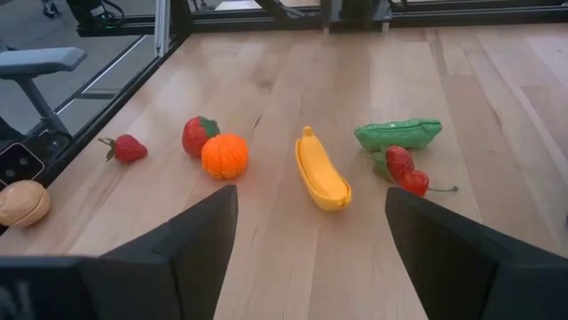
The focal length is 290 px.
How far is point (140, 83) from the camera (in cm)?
50.8
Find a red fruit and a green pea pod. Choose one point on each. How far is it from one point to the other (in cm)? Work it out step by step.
Red fruit: at (200, 129), depth: about 33.2 cm
Green pea pod: at (411, 133), depth: about 30.8 cm
Difference in the image plane: about 23.3 cm
Depth difference = 33.2 - 30.8 = 2.4 cm
Distance = sqrt(difference in the image plane^2 + depth difference^2) = sqrt(23.3^2 + 2.4^2) = 23.4 cm
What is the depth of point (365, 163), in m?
0.319
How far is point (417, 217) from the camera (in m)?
0.086
